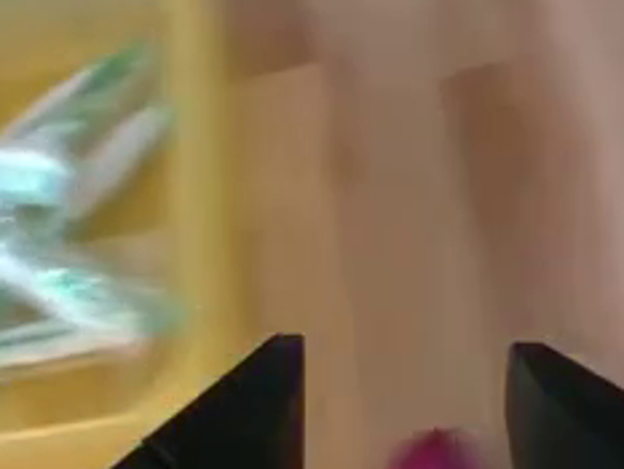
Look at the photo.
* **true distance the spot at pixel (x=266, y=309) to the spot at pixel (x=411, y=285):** 4.9 cm.
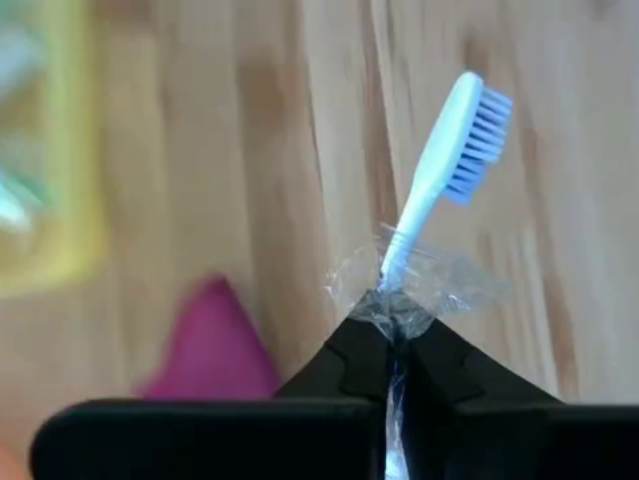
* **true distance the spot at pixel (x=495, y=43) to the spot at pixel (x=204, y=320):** 25.5 cm.
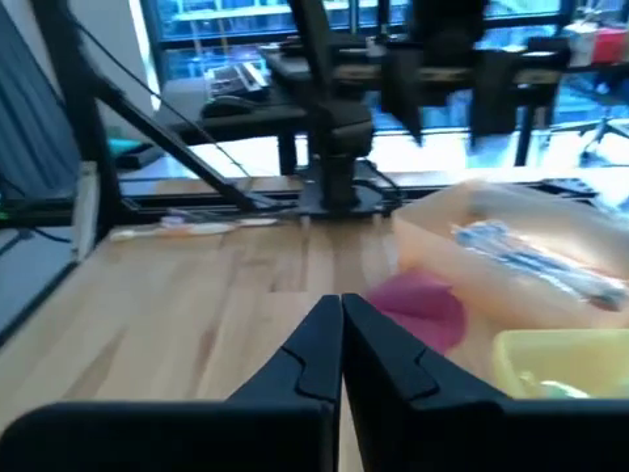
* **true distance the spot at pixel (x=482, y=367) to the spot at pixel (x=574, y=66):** 232.8 cm.
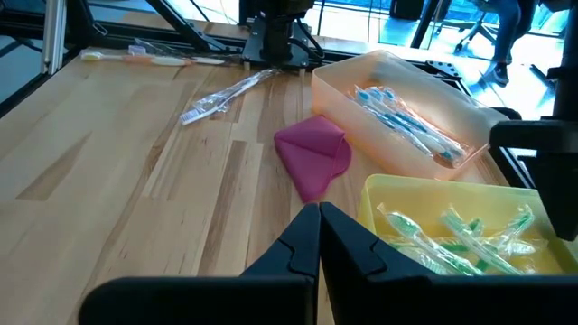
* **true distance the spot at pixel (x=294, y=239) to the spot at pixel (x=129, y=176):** 34.3 cm.
